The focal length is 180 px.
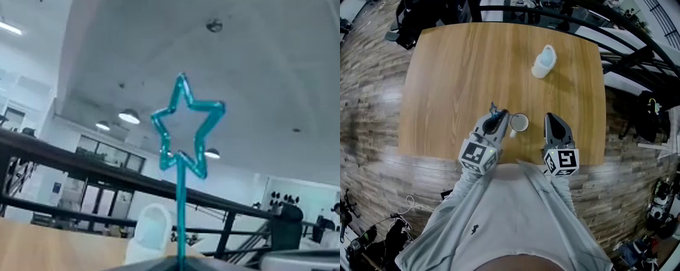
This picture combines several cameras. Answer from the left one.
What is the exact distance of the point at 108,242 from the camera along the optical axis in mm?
566

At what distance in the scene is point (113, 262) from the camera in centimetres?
43.6

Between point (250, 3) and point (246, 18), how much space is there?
0.279 meters

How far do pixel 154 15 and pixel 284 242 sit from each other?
3598 millimetres

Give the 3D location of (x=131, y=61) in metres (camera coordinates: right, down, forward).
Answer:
(-0.903, -1.746, 4.261)

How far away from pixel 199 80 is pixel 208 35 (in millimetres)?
1373

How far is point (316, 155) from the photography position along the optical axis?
185.96 inches

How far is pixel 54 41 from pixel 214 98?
4.169 m

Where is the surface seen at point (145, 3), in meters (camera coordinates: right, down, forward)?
(-0.413, -2.120, 2.693)

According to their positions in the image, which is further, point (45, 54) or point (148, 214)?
point (45, 54)

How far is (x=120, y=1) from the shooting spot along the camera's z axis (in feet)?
9.001

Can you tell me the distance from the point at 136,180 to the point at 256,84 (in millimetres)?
3809

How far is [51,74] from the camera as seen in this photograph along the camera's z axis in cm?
442.8

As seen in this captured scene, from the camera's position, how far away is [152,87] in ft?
16.911

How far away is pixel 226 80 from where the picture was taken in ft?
12.955

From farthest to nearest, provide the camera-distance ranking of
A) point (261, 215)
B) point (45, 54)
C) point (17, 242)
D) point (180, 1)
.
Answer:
point (45, 54) > point (180, 1) > point (261, 215) > point (17, 242)

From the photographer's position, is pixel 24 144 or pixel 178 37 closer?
pixel 24 144

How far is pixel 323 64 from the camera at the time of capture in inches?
98.84

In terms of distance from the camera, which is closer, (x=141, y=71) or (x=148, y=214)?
(x=148, y=214)

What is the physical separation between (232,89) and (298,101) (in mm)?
1559

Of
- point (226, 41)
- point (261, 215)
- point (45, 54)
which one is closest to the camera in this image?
point (261, 215)

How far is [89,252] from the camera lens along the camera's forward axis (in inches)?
17.91

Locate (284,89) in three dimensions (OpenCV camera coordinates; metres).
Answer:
(2.400, -1.048, 3.536)
